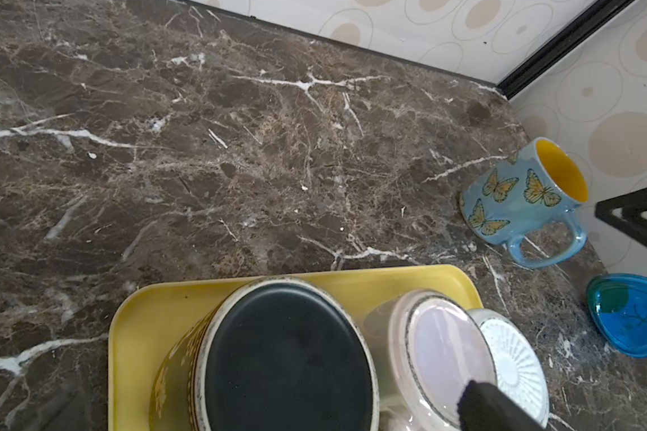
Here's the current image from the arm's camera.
Along where the gripper points, the separation between its tips and the white ceramic mug @ x=426, y=341 is 0.104 m.
In this image, the blue-glazed ceramic mug @ x=531, y=191 sits on the gripper's right.
The arm's lateral step to align the jaws with the white ceramic mug @ x=426, y=341 is 0.092 m to the right.
